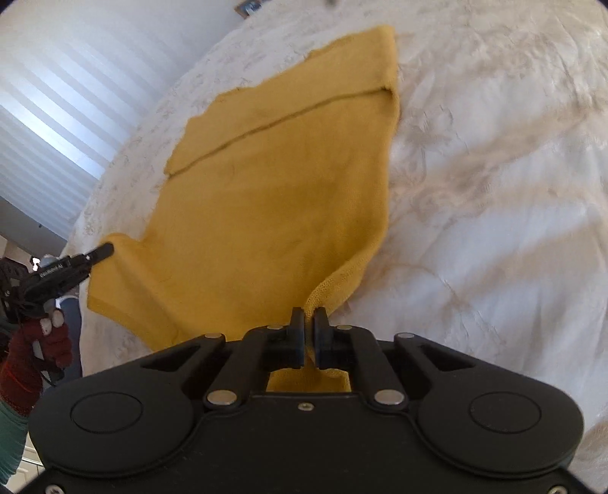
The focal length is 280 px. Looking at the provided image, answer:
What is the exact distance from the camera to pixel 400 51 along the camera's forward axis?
0.276 metres

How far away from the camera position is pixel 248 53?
1.896ft

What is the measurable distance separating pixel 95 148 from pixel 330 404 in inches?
69.12

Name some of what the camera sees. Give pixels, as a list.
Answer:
- blinded window (49, 95)

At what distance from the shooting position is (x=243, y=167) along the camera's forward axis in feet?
1.015

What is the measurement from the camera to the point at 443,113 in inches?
7.82

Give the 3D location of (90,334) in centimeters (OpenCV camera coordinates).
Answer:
(-39.2, 15.0, 38.7)

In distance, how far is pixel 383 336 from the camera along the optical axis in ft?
0.502

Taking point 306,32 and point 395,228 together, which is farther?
point 306,32

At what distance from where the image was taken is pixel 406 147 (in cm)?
20.8

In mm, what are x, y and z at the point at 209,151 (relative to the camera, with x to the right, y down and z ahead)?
(-144, -147, 387)

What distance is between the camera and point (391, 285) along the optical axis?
0.162 m

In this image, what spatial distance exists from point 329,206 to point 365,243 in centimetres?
5.0

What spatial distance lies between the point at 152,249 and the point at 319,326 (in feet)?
1.016

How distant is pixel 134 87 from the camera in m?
1.176

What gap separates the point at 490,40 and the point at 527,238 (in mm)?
250

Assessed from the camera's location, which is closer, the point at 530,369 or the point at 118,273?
the point at 530,369

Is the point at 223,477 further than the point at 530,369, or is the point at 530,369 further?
the point at 530,369
